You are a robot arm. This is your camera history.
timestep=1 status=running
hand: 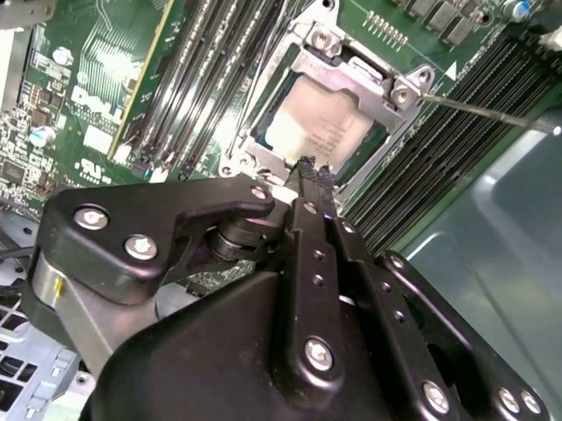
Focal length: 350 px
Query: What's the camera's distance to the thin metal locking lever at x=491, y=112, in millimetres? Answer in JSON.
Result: {"answer_mm": 122}
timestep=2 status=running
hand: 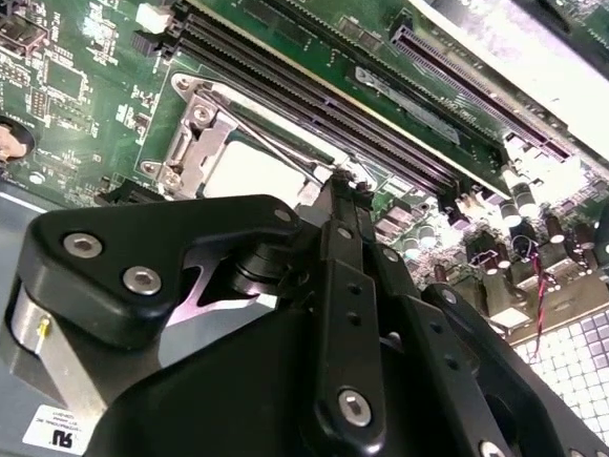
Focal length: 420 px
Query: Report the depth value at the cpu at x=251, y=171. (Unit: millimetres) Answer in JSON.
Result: {"answer_mm": 194}
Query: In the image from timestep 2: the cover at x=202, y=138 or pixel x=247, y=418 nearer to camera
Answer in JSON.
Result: {"answer": "pixel x=247, y=418"}
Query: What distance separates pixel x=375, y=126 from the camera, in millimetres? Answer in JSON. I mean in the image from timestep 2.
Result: {"answer_mm": 171}
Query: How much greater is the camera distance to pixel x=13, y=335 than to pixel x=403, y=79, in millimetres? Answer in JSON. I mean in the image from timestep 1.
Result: {"answer_mm": 58}
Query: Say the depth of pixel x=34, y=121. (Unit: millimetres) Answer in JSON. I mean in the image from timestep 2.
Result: {"answer_mm": 199}
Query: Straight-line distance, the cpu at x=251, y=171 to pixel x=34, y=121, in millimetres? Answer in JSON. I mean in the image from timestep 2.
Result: {"answer_mm": 108}
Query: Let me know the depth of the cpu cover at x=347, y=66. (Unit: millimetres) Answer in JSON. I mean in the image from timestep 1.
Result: {"answer_mm": 153}
